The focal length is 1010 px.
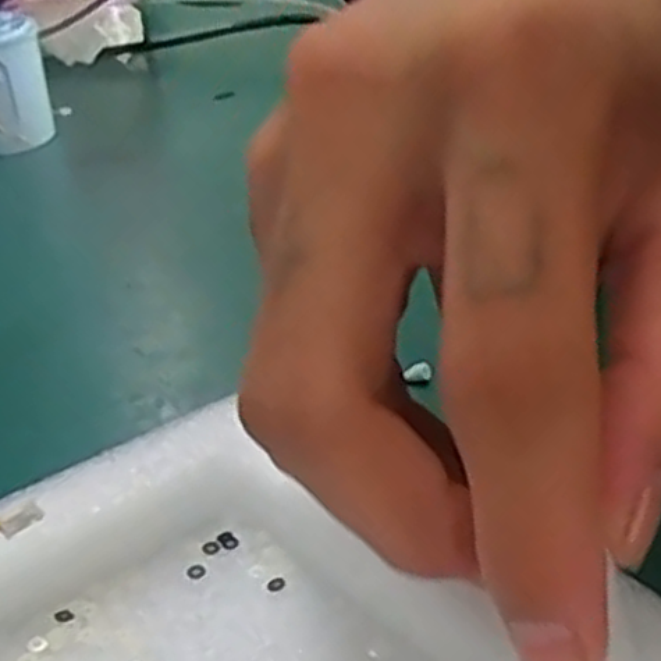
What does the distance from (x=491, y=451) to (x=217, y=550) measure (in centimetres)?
10.5

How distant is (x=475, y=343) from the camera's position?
12.2 cm

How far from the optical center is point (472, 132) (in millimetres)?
129

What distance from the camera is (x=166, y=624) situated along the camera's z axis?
195 millimetres

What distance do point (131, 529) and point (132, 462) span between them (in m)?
0.01

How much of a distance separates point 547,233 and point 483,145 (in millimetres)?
14

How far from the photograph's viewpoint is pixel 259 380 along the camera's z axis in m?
0.14

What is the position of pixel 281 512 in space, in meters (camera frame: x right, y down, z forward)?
(-0.010, 0.038, 0.208)

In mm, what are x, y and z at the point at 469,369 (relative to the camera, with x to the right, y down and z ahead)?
(17, 5, 123)

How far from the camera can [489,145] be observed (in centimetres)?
12.8

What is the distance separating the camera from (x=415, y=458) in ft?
0.47

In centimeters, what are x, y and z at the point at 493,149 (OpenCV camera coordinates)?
(2.0, -2.2, 12.8)

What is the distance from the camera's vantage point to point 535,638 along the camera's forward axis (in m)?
0.13

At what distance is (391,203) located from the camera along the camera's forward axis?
0.14 m

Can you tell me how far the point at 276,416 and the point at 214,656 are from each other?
0.241ft

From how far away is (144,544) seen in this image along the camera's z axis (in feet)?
0.69
